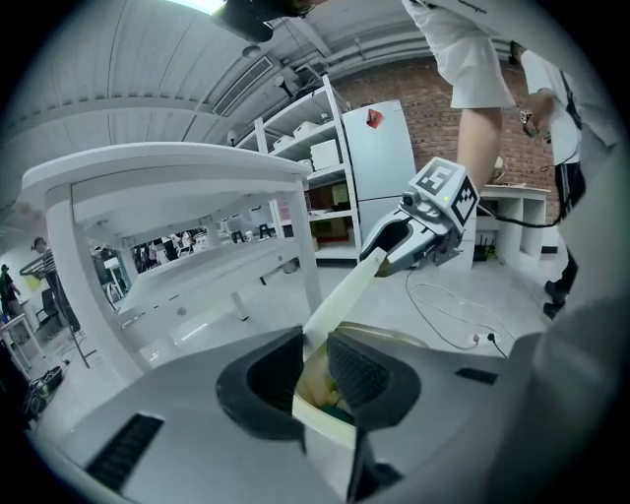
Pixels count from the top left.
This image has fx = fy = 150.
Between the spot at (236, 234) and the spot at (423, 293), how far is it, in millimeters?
1785
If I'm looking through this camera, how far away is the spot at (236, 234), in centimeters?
148.1
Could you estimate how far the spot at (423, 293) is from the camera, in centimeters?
92.7
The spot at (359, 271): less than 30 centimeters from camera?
yes
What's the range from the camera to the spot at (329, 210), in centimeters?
177.6
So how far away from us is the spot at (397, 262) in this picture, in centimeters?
18.4
